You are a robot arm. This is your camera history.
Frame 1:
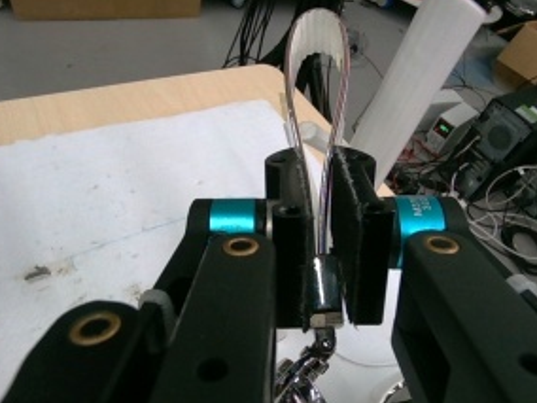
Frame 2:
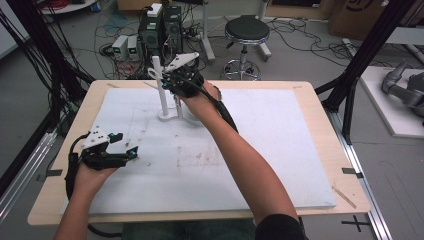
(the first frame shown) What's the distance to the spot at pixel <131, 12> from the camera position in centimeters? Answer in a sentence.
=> The spot at pixel <131, 12> sits 172 cm from the camera.
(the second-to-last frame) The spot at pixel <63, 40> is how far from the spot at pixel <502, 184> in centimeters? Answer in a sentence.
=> The segment joining the spot at pixel <502, 184> and the spot at pixel <63, 40> has a length of 168 cm.
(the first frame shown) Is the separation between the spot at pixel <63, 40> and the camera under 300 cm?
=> yes
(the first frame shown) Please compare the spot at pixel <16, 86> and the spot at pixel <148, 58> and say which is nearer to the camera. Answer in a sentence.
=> When the spot at pixel <16, 86> and the spot at pixel <148, 58> are compared by distance to the camera, the closer is the spot at pixel <16, 86>.
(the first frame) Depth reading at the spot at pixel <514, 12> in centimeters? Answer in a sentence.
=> The range from the camera to the spot at pixel <514, 12> is 244 cm.
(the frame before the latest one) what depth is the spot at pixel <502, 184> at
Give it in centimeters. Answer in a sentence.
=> The range from the camera to the spot at pixel <502, 184> is 143 cm.
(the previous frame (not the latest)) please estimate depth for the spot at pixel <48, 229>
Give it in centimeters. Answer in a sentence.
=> The distance from the camera to the spot at pixel <48, 229> is 33 cm.
